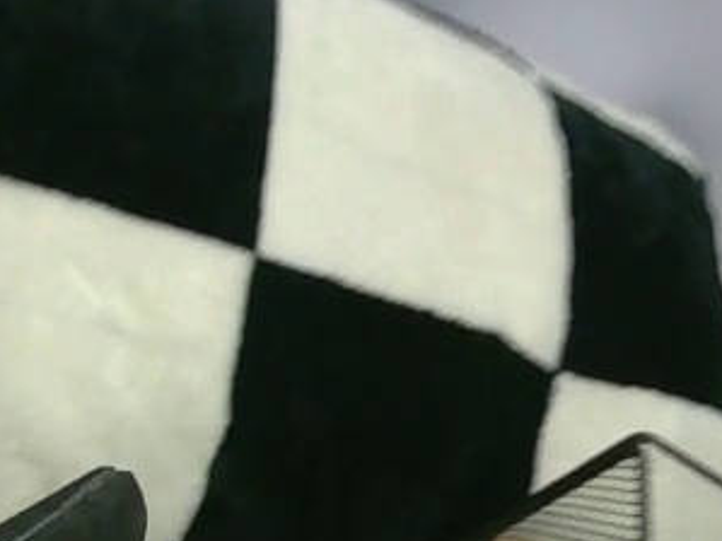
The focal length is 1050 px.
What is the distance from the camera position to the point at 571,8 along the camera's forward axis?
1.986ft

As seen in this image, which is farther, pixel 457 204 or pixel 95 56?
pixel 457 204

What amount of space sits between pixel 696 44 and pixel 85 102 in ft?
1.343

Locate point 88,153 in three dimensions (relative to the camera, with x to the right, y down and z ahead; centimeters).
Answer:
(-8.6, -3.6, 34.2)

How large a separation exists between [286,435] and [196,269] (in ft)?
0.223

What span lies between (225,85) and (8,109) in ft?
0.251

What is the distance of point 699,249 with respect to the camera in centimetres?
53.7

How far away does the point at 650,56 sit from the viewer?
0.632 m

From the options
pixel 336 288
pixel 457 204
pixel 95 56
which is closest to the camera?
pixel 95 56

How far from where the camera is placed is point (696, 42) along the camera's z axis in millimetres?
623

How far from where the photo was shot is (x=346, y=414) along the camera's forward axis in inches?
15.10

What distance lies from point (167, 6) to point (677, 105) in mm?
390

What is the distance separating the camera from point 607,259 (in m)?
0.475

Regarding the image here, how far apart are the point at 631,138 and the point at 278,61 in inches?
8.94

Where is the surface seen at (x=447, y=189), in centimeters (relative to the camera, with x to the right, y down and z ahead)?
(3.6, -3.2, 42.2)

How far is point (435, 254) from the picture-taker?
0.410m

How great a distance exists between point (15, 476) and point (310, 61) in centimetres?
18.4

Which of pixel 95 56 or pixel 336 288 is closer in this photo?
pixel 95 56

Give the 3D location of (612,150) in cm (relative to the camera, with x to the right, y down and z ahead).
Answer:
(12.5, -5.9, 51.8)

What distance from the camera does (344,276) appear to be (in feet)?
1.262

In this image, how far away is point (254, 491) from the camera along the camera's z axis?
37.5cm

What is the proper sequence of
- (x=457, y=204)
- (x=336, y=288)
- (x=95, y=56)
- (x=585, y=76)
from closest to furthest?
1. (x=95, y=56)
2. (x=336, y=288)
3. (x=457, y=204)
4. (x=585, y=76)
